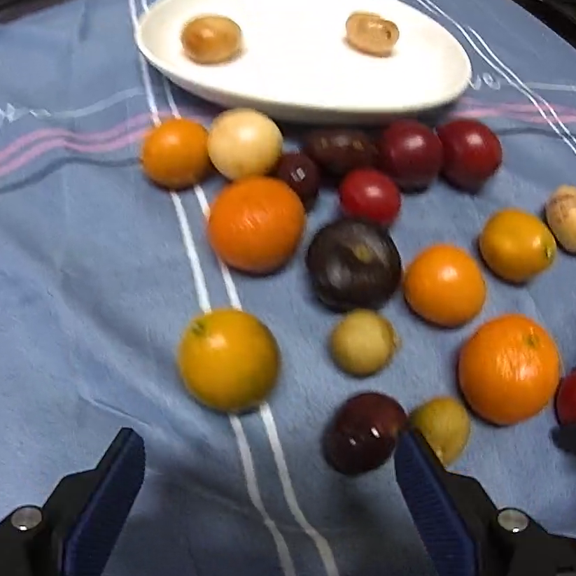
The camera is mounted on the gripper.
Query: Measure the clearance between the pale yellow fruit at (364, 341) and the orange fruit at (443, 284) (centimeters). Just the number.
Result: 2
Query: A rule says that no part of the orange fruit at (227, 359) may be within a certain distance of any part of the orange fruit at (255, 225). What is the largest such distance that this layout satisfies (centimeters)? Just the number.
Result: 3
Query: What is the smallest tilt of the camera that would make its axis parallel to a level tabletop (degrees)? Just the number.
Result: 58
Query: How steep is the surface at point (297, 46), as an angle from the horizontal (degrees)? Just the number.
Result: 2
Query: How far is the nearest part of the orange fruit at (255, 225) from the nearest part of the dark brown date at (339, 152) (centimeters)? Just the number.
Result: 3
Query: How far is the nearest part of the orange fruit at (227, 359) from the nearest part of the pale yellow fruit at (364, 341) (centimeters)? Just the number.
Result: 2
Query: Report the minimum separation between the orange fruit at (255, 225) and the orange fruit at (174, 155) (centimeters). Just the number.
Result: 3
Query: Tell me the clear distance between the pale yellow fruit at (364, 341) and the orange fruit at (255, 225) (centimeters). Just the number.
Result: 4
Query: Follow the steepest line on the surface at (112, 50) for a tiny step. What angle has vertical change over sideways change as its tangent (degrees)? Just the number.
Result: 0
